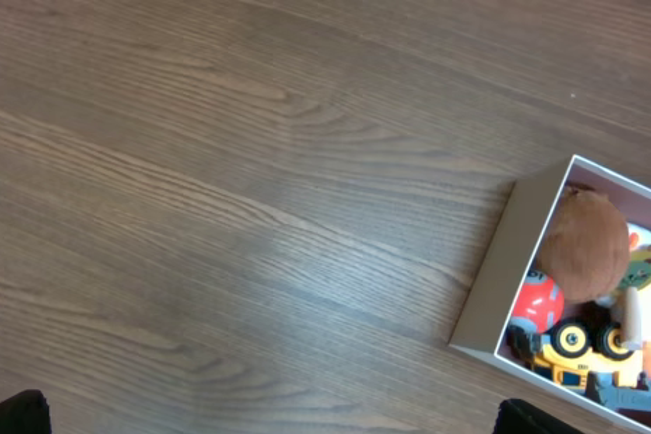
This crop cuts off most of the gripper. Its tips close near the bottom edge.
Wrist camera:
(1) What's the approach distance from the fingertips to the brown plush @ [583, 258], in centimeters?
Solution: Still 28.2 centimetres.
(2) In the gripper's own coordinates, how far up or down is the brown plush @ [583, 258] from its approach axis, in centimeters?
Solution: It's 10.5 centimetres down.
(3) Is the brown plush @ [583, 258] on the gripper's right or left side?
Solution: That's right.
